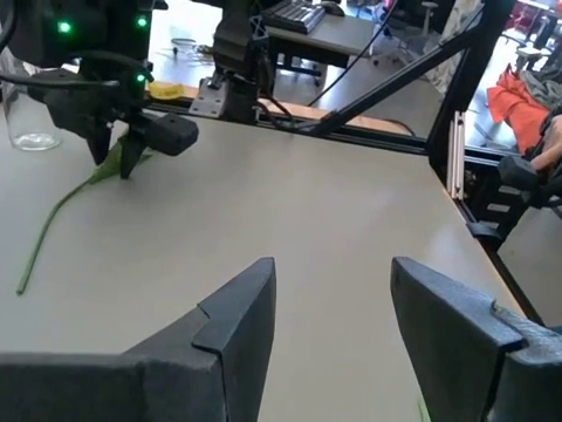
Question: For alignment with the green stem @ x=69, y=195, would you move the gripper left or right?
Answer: left

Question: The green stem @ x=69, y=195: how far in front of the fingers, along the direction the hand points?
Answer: 12.6 in

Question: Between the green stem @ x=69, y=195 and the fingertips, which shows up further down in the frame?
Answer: the fingertips

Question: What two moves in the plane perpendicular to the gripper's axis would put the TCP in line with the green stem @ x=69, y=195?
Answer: left: 10.9 in and down: 2.9 in

